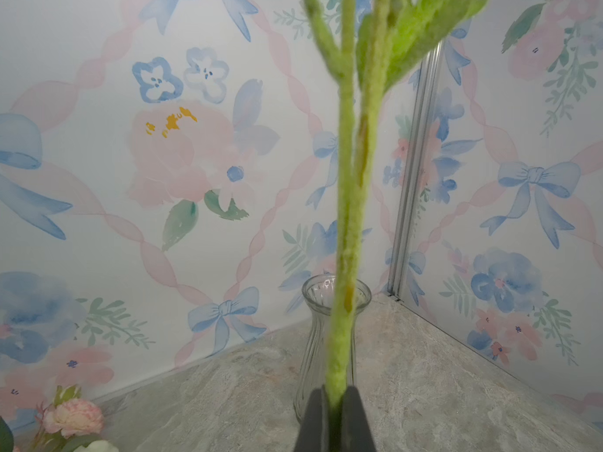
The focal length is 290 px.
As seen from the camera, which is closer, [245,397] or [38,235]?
[38,235]

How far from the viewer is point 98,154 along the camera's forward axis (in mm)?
448

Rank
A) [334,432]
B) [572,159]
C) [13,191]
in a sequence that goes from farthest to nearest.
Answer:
1. [572,159]
2. [13,191]
3. [334,432]

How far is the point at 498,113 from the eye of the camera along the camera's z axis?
594 mm

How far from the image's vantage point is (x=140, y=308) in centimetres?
52.8

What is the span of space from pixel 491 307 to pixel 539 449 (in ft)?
0.943

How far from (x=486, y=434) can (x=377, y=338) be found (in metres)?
0.256

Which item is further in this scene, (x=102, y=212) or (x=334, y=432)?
(x=102, y=212)

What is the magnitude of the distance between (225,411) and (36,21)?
545 millimetres

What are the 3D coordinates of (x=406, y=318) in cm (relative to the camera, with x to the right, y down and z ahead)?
(27.3, 22.3, 72.3)

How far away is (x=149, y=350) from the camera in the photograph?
552mm

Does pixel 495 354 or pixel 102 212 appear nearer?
pixel 102 212

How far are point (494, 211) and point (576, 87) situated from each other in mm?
251

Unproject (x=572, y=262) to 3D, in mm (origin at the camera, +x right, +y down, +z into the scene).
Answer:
(517, 65, 503)

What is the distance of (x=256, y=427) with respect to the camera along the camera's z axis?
1.487 feet

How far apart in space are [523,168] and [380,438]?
0.552m

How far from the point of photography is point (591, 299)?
0.484 m

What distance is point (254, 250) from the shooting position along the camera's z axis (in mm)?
613

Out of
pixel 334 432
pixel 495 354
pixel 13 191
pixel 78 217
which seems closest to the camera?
pixel 334 432

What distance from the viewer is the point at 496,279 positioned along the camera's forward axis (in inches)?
24.84

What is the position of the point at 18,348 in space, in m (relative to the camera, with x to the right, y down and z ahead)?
(-0.396, 0.162, 0.454)

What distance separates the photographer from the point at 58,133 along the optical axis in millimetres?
421

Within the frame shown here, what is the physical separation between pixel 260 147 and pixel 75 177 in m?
0.275
